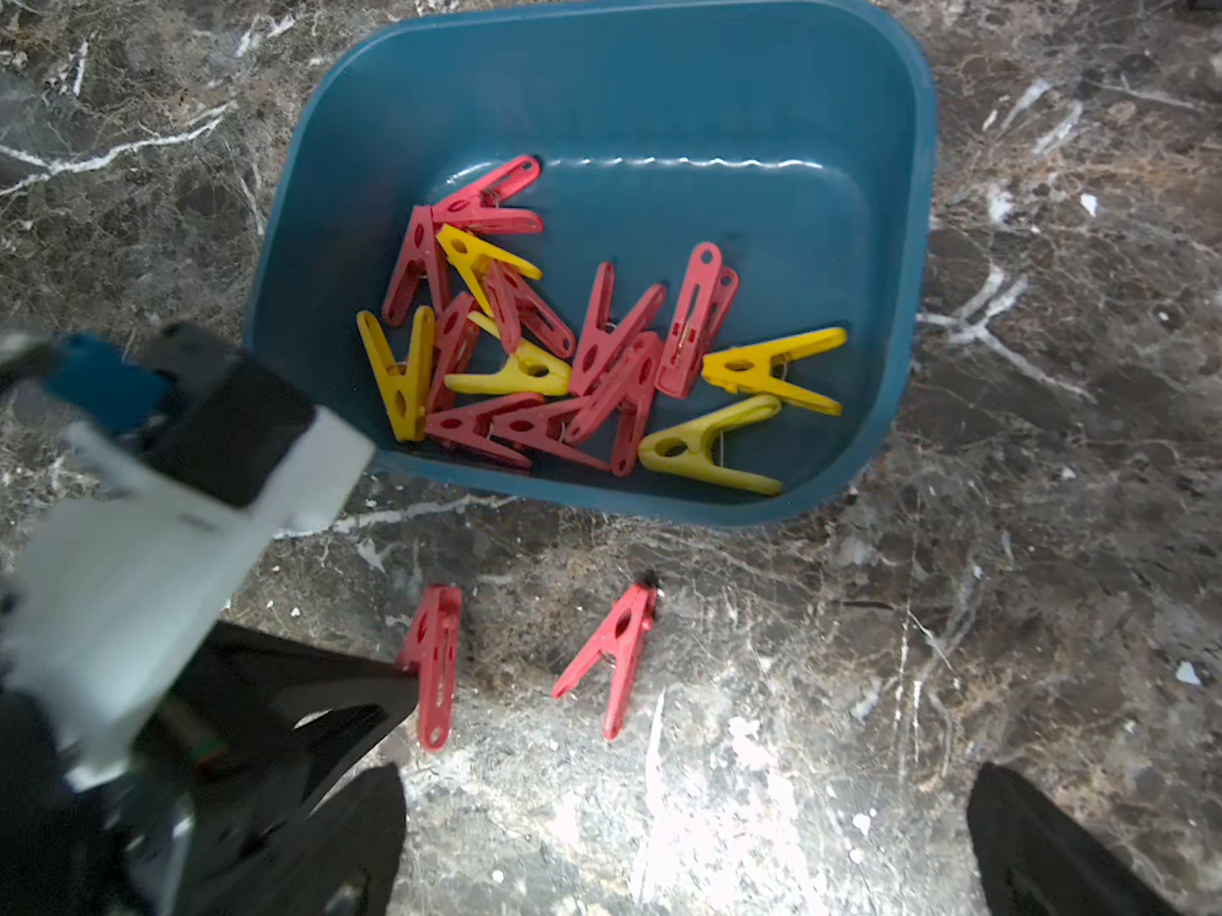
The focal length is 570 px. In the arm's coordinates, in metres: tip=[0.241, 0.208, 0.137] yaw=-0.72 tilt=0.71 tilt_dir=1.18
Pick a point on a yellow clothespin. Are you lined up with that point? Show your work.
Yellow clothespin: pixel (677, 448)
Going straight down, the gripper lands at: (776, 680)
Offset right in the picture ≈ -0.037 m
Offset up in the picture ≈ 0.085 m
Picture right, in the arm's axes = (cos(yaw), sin(yaw)) = (cos(-0.72), sin(-0.72)) = (0.752, -0.659)
Picture up, in the arm's axes = (-sin(yaw), cos(yaw)) = (0.659, 0.752)
Move = offset right × picture right + offset up × picture up = -0.037 × (0.752, -0.659) + 0.085 × (0.659, 0.752) = (0.028, 0.088) m
New position = tip + move = (0.241, 0.208) + (0.028, 0.088) = (0.269, 0.296) m
Distance to move = √(0.028² + 0.088²) = 0.092 m
Lined up (within 0.02 m)? 0.092 ≥ 0.02, so no
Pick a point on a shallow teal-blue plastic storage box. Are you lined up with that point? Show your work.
Shallow teal-blue plastic storage box: pixel (728, 120)
Going straight down, the gripper lands at: (776, 680)
Offset right in the picture ≈ -0.011 m
Offset up in the picture ≈ 0.205 m
Picture right, in the arm's axes = (cos(yaw), sin(yaw)) = (cos(-0.72), sin(-0.72)) = (0.752, -0.659)
Picture up, in the arm's axes = (-sin(yaw), cos(yaw)) = (0.659, 0.752)
Move = offset right × picture right + offset up × picture up = -0.011 × (0.752, -0.659) + 0.205 × (0.659, 0.752) = (0.127, 0.161) m
New position = tip + move = (0.241, 0.208) + (0.127, 0.161) = (0.368, 0.369) m
Distance to move = √(0.127² + 0.161²) = 0.205 m
Lined up (within 0.02 m)? 0.205 ≥ 0.02, so no
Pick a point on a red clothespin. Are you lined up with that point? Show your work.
Red clothespin: pixel (434, 631)
Going straight down, the gripper lands at: (776, 680)
Offset right in the picture ≈ -0.127 m
Offset up in the picture ≈ 0.016 m
Picture right, in the arm's axes = (cos(yaw), sin(yaw)) = (cos(-0.72), sin(-0.72)) = (0.752, -0.659)
Picture up, in the arm's axes = (-sin(yaw), cos(yaw)) = (0.659, 0.752)
Move = offset right × picture right + offset up × picture up = -0.127 × (0.752, -0.659) + 0.016 × (0.659, 0.752) = (-0.085, 0.096) m
New position = tip + move = (0.241, 0.208) + (-0.085, 0.096) = (0.156, 0.304) m
Distance to move = √((-0.085)² + 0.096²) = 0.128 m
Lined up (within 0.02 m)? 0.128 ≥ 0.02, so no
